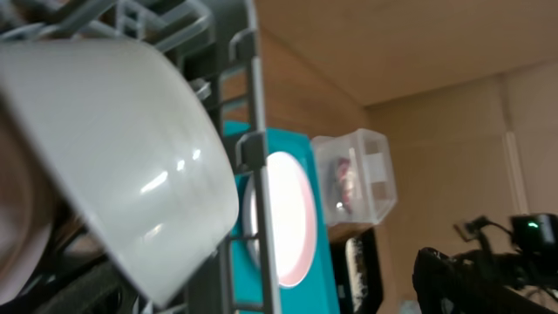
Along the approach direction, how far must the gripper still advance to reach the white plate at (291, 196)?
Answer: 30.6 cm
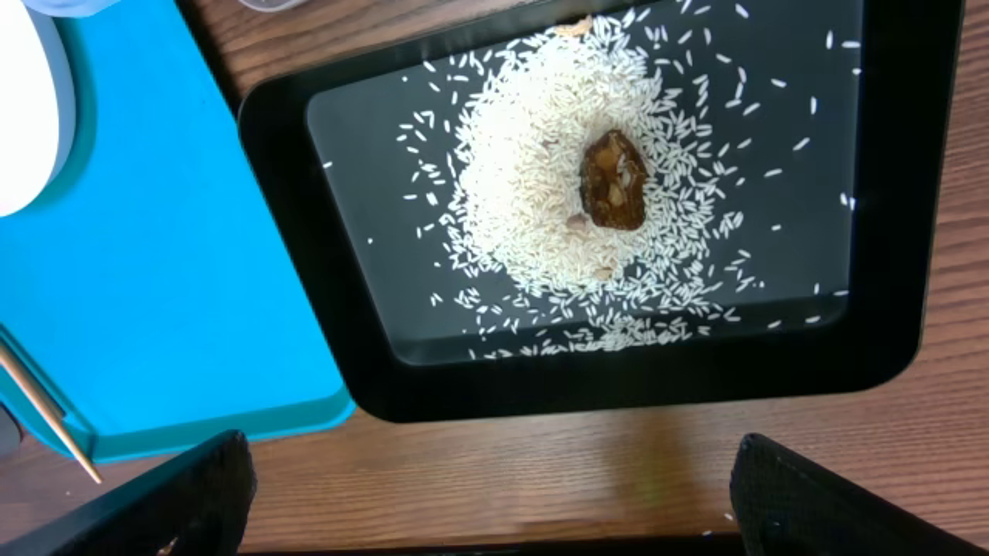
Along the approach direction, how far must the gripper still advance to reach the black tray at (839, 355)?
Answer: 13.3 cm
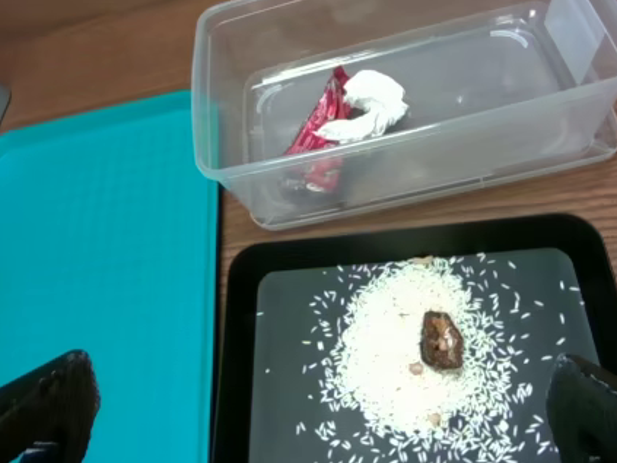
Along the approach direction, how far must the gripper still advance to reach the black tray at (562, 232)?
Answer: 23.6 cm
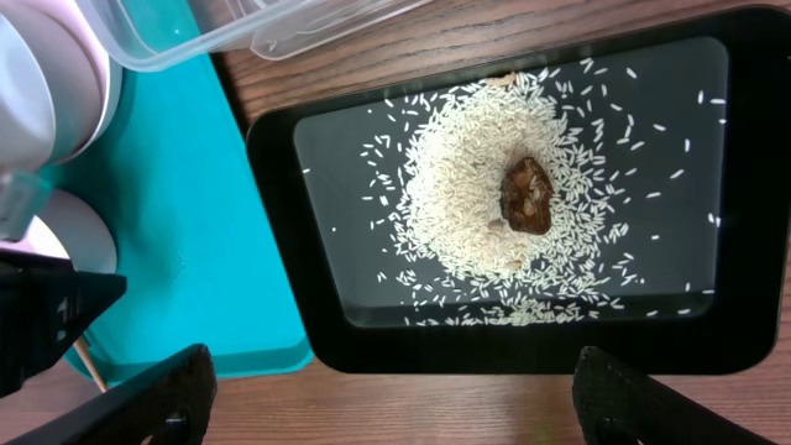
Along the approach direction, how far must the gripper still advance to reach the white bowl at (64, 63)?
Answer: 19.9 cm
